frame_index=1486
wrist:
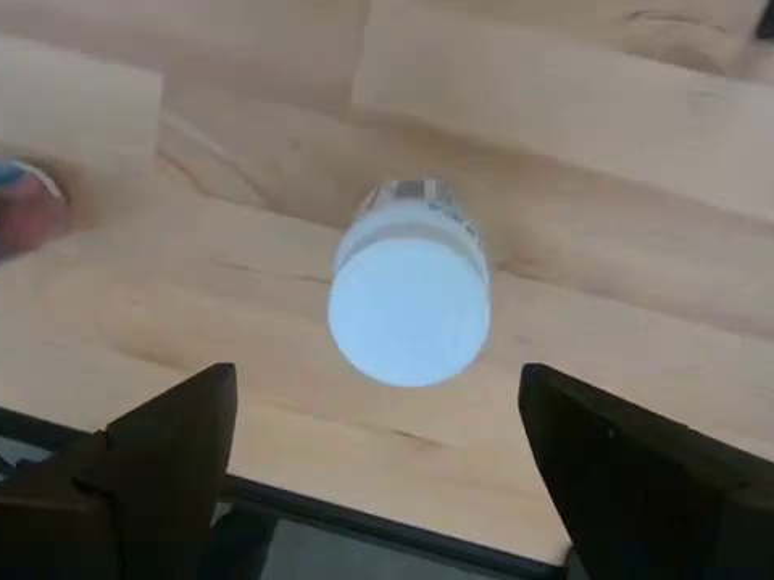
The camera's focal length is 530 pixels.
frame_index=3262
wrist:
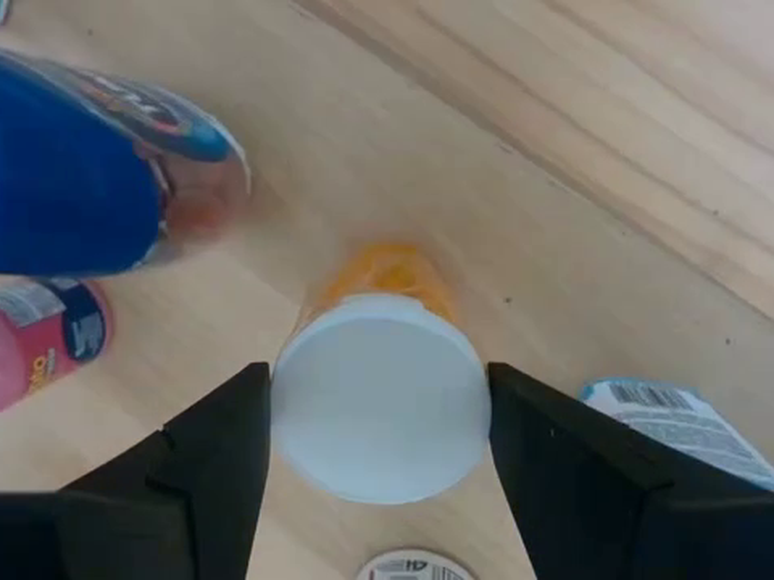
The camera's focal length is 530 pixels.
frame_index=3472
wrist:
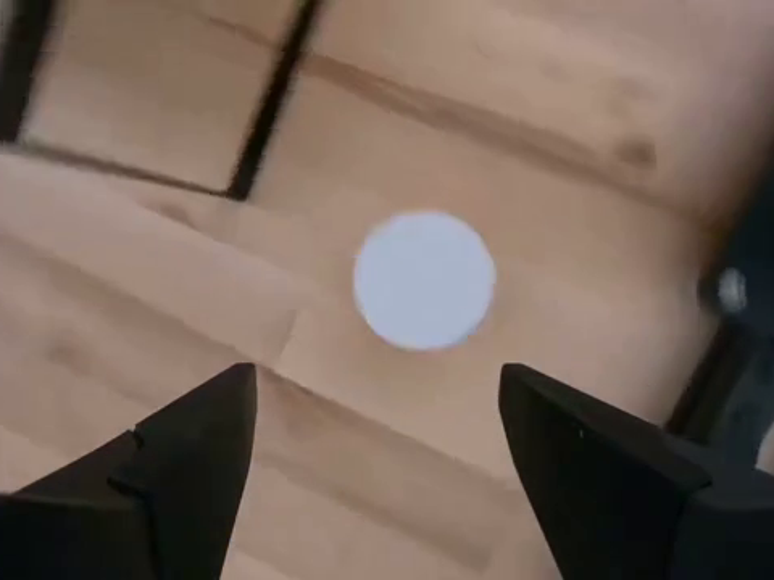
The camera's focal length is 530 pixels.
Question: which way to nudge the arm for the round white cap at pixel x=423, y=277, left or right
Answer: Right, as far as I can tell.

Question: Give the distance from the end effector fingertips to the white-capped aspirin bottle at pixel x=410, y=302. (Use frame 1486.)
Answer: 3.6cm, roughly.

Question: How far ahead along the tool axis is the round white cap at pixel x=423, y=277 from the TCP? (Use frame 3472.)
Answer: 6.2cm from the fingertips.

